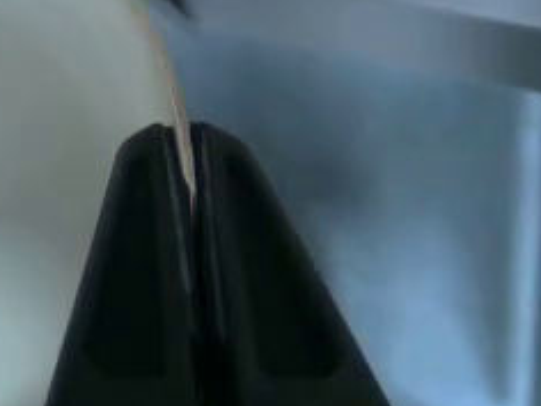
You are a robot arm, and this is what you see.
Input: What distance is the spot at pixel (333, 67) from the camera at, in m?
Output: about 0.970 m
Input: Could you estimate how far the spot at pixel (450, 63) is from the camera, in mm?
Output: about 887 mm
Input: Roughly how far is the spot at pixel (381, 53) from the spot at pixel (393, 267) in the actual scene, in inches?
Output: about 10.8 in
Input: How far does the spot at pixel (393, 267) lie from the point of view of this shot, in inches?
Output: about 39.3 in
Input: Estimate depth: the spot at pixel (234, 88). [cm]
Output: about 98.6 cm
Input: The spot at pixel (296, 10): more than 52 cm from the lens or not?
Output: yes
